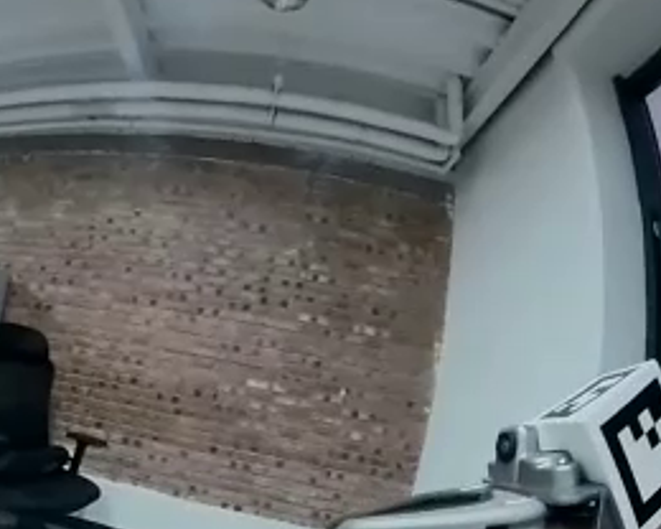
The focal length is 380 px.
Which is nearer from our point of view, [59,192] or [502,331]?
[502,331]

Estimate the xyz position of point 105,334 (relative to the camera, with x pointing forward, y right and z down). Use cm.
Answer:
(191.7, -124.8, 34.0)

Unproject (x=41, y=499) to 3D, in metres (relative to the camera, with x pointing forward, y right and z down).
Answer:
(0.953, -1.031, 0.837)

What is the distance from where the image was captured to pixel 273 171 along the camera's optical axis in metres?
2.462

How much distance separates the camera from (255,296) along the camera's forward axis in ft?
7.174

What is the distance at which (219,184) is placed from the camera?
236.0 centimetres

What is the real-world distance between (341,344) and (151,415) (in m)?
1.154

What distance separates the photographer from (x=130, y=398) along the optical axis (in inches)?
72.39

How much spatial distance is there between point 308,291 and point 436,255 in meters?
0.817

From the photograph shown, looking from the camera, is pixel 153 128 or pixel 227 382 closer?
pixel 227 382

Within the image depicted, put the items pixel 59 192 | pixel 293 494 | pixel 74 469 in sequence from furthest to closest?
pixel 59 192
pixel 293 494
pixel 74 469

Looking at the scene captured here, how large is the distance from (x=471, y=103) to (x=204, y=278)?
5.900ft

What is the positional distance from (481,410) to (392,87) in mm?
1833

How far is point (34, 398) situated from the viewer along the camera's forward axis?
54.21 inches

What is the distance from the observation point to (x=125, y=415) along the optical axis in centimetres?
179.9

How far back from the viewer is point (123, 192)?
221.4cm

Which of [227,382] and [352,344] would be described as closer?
[227,382]

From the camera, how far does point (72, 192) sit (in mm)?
2147

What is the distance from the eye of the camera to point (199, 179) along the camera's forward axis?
92.31 inches

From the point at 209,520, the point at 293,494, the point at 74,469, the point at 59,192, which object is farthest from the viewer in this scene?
the point at 59,192

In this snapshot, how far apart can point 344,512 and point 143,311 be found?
5.389 feet

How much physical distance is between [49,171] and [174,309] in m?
1.300

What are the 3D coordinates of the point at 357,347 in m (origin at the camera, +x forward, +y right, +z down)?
(2.235, 0.161, 0.451)
